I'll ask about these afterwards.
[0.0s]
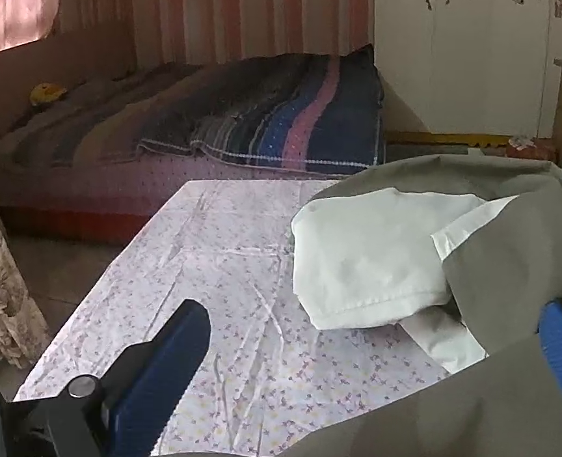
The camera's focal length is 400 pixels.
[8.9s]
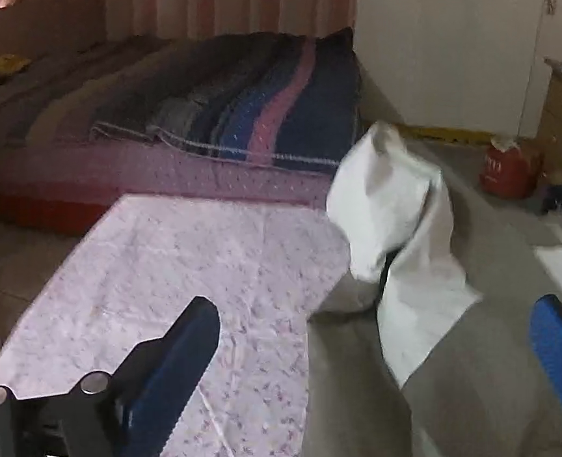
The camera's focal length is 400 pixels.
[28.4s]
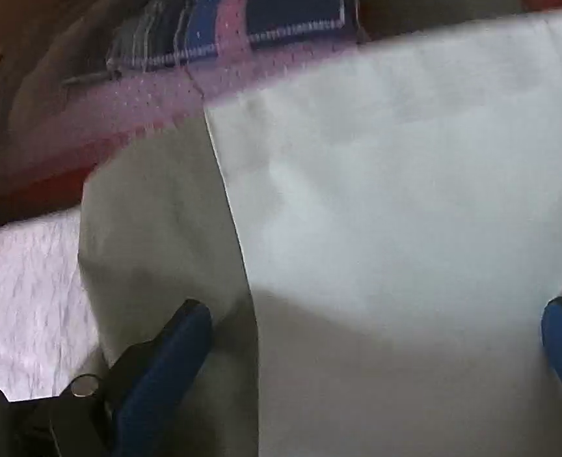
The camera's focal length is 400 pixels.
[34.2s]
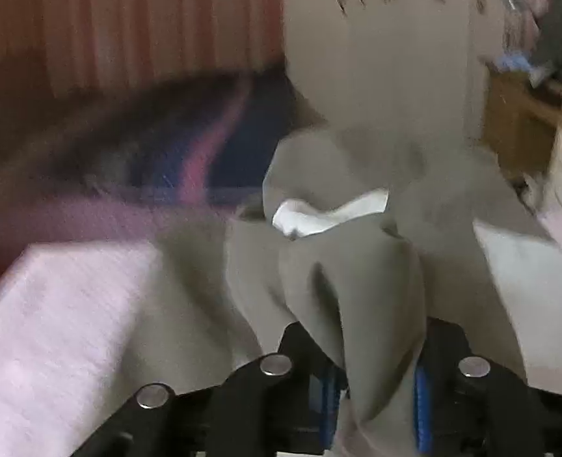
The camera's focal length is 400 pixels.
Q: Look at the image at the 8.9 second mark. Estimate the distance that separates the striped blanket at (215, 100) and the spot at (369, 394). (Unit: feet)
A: Approx. 4.3 ft.
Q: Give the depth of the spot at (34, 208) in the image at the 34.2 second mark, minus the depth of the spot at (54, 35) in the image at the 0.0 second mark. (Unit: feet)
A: -3.6 ft.
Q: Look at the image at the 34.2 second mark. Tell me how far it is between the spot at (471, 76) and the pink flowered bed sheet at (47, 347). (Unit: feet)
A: Approx. 8.8 ft.
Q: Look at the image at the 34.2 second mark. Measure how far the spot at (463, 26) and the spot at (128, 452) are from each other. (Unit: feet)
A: Approx. 8.9 ft.
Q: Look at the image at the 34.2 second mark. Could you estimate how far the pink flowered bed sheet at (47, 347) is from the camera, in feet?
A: Approx. 1.0 ft.
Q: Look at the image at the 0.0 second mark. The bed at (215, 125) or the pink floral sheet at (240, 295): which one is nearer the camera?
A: The pink floral sheet.
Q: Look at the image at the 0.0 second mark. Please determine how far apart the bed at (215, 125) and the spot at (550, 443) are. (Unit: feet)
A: Approx. 4.8 ft.
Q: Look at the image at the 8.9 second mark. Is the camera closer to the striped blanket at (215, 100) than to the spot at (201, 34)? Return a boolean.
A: True
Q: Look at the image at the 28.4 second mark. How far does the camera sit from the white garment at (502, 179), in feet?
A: Approx. 0.3 ft.
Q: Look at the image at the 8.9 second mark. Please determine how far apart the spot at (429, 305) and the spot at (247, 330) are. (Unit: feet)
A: Approx. 0.5 ft.
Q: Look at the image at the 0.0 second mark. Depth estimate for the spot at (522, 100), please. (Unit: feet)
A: Approx. 7.4 ft.
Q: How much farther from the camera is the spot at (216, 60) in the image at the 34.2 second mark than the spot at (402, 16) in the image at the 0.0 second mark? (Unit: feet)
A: 2.2 ft.
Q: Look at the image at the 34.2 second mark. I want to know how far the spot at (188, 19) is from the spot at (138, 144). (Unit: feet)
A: Approx. 5.9 ft.
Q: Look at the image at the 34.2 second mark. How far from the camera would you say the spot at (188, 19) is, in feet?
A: Approx. 8.9 ft.
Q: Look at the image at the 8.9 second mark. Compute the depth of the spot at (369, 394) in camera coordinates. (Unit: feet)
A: Approx. 0.7 ft.
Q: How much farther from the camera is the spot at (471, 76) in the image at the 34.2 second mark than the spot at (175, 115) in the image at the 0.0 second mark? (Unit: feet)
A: 2.0 ft.
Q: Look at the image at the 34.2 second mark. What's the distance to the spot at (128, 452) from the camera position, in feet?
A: Approx. 0.2 ft.
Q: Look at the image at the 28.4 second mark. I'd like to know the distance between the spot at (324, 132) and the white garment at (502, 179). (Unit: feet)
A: Approx. 0.2 ft.
